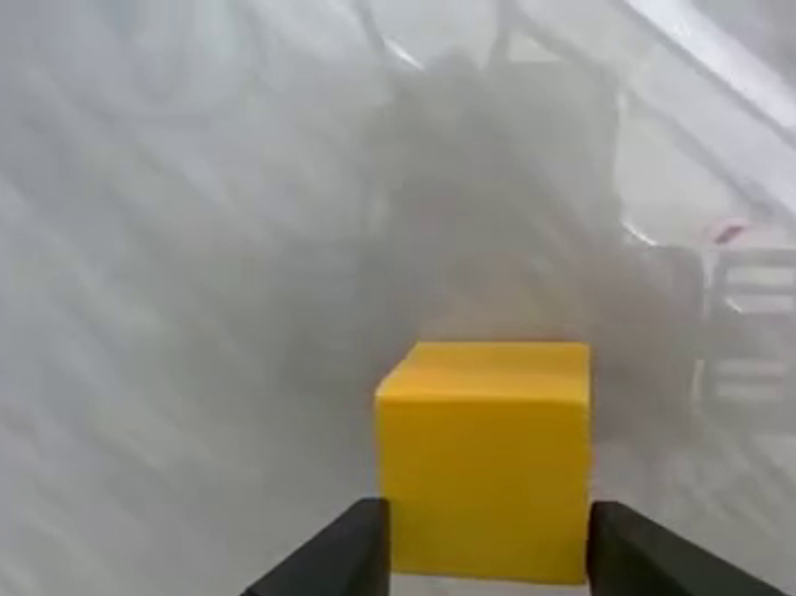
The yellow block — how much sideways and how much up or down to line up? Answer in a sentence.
Aiming the tool tip at the yellow block without moving forward requires 0.2 centimeters to the left and 1.2 centimeters up.

